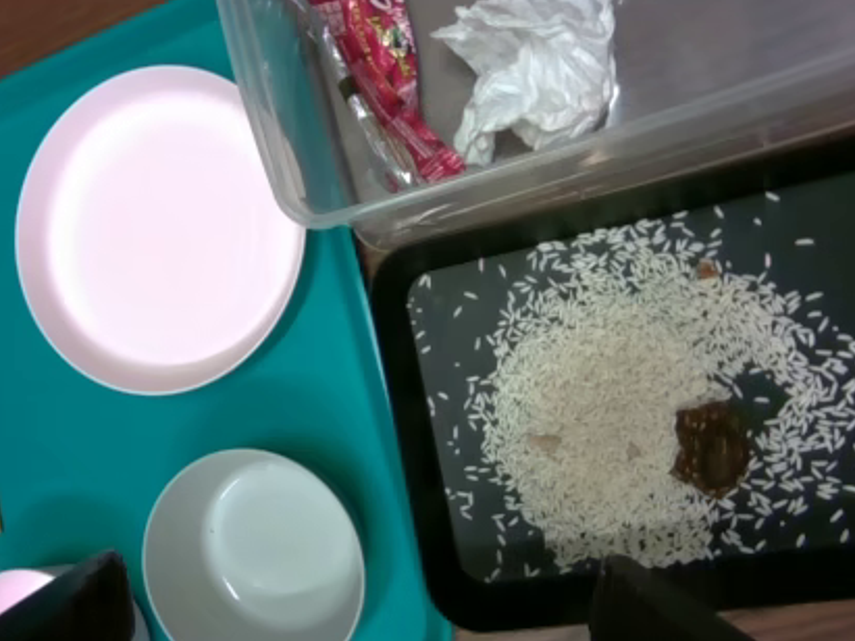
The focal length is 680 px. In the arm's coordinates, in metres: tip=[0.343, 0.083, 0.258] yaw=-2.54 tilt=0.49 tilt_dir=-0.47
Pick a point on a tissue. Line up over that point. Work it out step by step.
Tissue: at (533, 34)
Spot straight below the gripper: (488, 409)
Offset right in the picture ~ 0.023 m
Offset up in the picture ~ 0.171 m
Picture right, in the arm's axes = (cos(yaw), sin(yaw)) = (cos(-2.54), sin(-2.54)) = (-0.824, -0.566)
Picture up, in the arm's axes = (-sin(yaw), cos(yaw)) = (0.566, -0.824)
Move = offset right * picture right + offset up * picture up = 0.023 * (-0.824, -0.566) + 0.171 * (0.566, -0.824) = (0.078, -0.154) m
Target = tip + move = (0.343, 0.083) + (0.078, -0.154) = (0.421, -0.071) m
Length of the move = sqrt(0.078**2 + (-0.154)**2) = 0.173 m
Lined up to begin with (within 0.02 m)? 0.173 >= 0.02, so no
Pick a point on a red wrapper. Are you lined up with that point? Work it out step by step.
Red wrapper: at (356, 3)
Spot straight below the gripper: (488, 409)
Offset right in the picture ~ -0.066 m
Offset up in the picture ~ 0.210 m
Picture right, in the arm's axes = (cos(yaw), sin(yaw)) = (cos(-2.54), sin(-2.54)) = (-0.824, -0.566)
Picture up, in the arm's axes = (-sin(yaw), cos(yaw)) = (0.566, -0.824)
Move = offset right * picture right + offset up * picture up = -0.066 * (-0.824, -0.566) + 0.210 * (0.566, -0.824) = (0.173, -0.136) m
Target = tip + move = (0.343, 0.083) + (0.173, -0.136) = (0.516, -0.053) m
Length of the move = sqrt(0.173**2 + (-0.136)**2) = 0.220 m
Lined up (within 0.02 m)? 0.220 >= 0.02, so no
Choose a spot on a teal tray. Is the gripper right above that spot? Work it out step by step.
Teal tray: at (94, 446)
Spot straight below the gripper: (488, 409)
Offset right in the picture ~ -0.240 m
Offset up in the picture ~ -0.029 m
Picture right, in the arm's axes = (cos(yaw), sin(yaw)) = (cos(-2.54), sin(-2.54)) = (-0.824, -0.566)
Picture up, in the arm's axes = (-sin(yaw), cos(yaw)) = (0.566, -0.824)
Move = offset right * picture right + offset up * picture up = -0.240 * (-0.824, -0.566) + (-0.029) * (0.566, -0.824) = (0.181, 0.160) m
Target = tip + move = (0.343, 0.083) + (0.181, 0.160) = (0.524, 0.243) m
Length of the move = sqrt(0.181**2 + 0.160**2) = 0.242 m
Lined up (within 0.02 m)? 0.242 >= 0.02, so no
